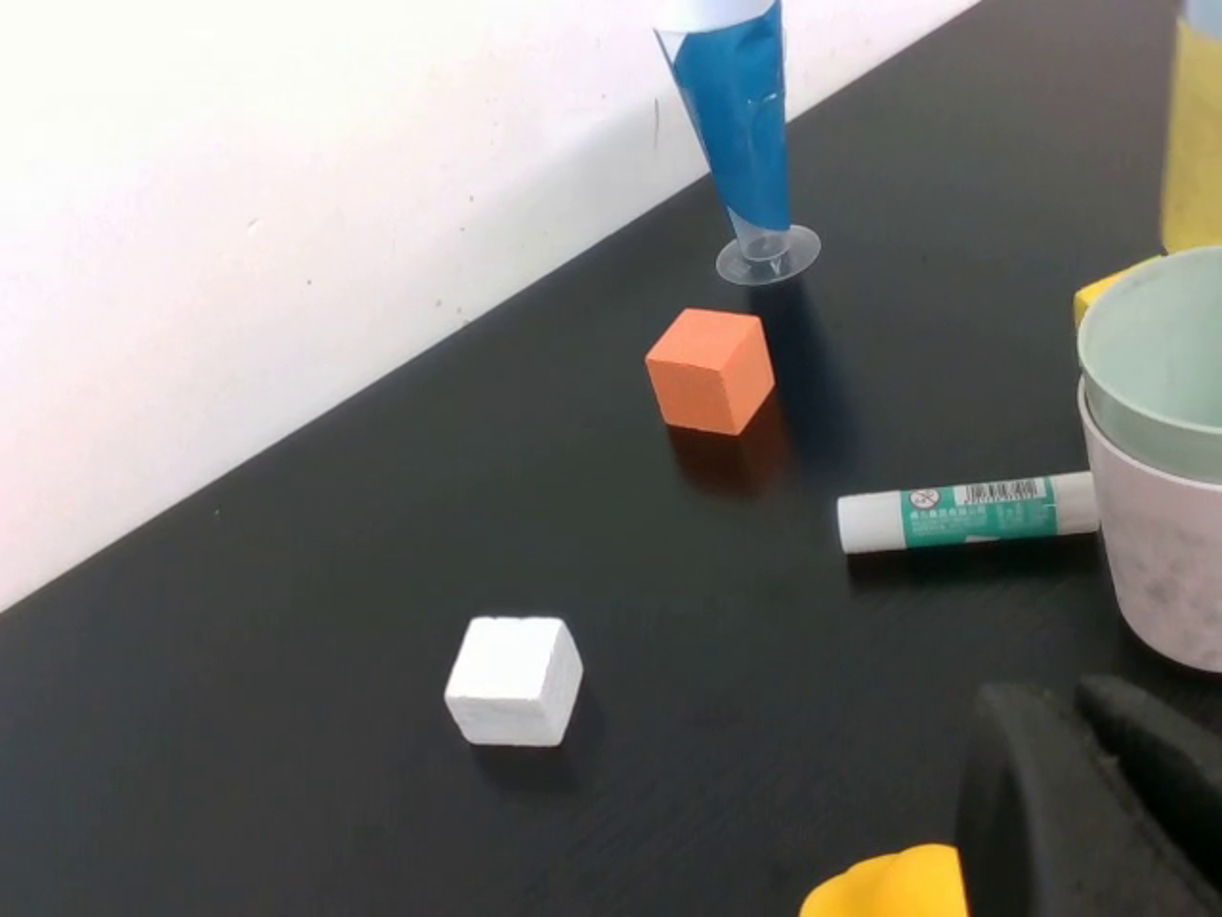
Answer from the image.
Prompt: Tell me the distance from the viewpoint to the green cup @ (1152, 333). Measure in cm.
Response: Somewhere near 32.1 cm.

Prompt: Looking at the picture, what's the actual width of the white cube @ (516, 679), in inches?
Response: The white cube @ (516, 679): about 1.8 in.

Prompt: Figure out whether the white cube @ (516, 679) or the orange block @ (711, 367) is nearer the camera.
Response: It's the white cube.

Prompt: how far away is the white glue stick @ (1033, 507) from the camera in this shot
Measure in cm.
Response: The white glue stick @ (1033, 507) sits about 38.4 cm away.

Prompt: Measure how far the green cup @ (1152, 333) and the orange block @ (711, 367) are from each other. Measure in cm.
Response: Close to 18.1 cm.

